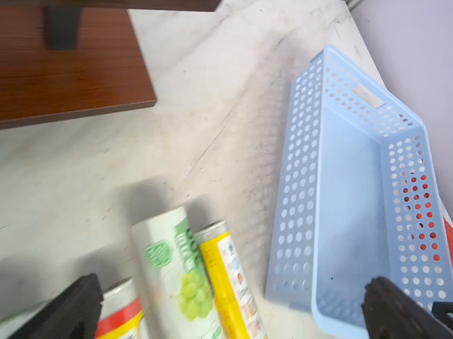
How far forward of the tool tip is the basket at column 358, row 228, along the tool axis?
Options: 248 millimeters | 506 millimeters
248 millimeters
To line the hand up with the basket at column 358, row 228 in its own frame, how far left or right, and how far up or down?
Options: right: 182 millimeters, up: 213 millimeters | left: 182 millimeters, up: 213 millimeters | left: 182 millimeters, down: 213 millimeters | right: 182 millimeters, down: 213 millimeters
right: 182 millimeters, down: 213 millimeters
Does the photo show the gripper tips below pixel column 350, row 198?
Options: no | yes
yes
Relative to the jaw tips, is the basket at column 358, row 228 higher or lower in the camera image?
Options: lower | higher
higher
